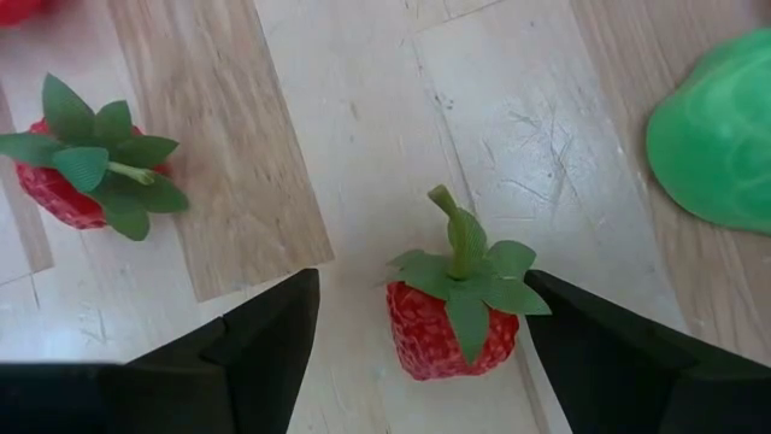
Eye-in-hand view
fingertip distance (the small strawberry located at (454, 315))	1.1 inches
